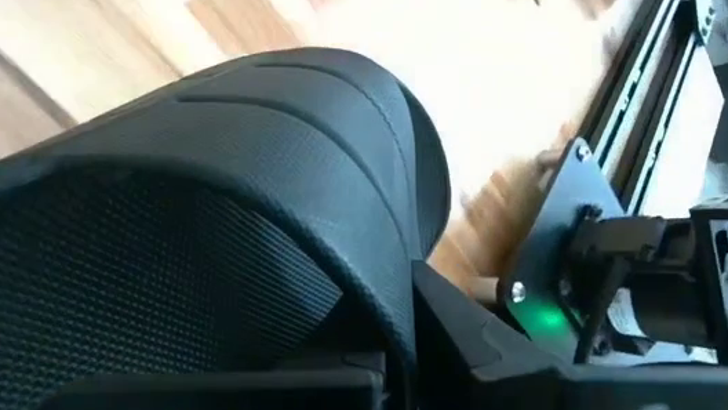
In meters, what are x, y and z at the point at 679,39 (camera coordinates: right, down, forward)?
(0.301, -0.158, 0.427)

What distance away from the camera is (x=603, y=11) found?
1.195 feet

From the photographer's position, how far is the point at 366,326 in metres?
0.070

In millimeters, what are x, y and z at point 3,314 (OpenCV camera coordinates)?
(-75, 23, 91)

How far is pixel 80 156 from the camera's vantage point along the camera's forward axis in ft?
0.204

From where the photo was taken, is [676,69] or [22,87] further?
[676,69]

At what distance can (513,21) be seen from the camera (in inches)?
11.19

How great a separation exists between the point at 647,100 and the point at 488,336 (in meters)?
0.388

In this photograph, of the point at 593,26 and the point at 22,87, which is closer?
the point at 22,87

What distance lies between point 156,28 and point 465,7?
173mm

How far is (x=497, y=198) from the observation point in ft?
0.854

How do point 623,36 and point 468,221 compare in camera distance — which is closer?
point 468,221

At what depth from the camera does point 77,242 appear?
10.0 cm

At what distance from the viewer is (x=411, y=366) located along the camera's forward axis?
69mm

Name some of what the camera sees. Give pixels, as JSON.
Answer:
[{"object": "strap", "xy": [320, 162]}]

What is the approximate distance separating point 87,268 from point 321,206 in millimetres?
68

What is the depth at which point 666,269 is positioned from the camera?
0.201 metres

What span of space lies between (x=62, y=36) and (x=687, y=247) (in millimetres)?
256
